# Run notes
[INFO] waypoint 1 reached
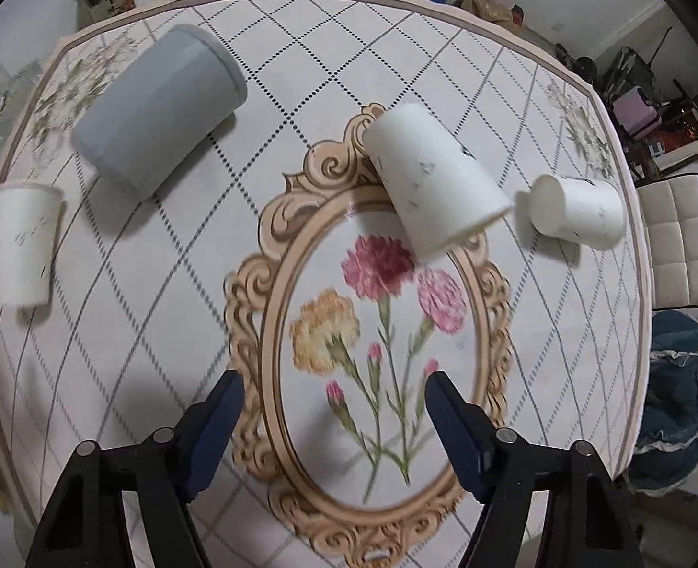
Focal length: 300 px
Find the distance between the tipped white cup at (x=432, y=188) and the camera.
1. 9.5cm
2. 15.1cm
2. 15.1cm
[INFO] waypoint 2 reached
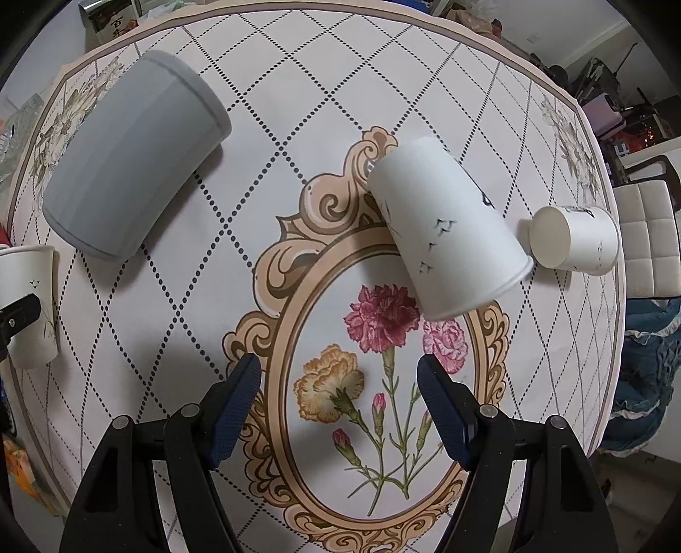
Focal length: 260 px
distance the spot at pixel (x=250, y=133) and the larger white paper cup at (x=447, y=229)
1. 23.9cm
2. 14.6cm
2. 14.6cm
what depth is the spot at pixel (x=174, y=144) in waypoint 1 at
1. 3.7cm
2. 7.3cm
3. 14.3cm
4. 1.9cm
3. 14.3cm
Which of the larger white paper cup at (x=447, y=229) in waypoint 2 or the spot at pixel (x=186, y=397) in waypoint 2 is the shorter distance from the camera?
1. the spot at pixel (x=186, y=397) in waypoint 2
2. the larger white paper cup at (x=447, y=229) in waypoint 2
2. the larger white paper cup at (x=447, y=229) in waypoint 2
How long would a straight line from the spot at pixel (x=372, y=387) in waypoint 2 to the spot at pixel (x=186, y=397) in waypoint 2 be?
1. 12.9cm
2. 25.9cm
1. 12.9cm
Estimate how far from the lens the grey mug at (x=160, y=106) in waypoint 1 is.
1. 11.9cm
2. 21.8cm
1. 11.9cm
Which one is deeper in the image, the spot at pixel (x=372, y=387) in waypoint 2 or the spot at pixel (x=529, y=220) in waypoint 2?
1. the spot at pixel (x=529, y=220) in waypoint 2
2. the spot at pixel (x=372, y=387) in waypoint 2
1. the spot at pixel (x=529, y=220) in waypoint 2
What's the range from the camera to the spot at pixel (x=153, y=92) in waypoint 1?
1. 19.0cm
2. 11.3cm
2. 11.3cm
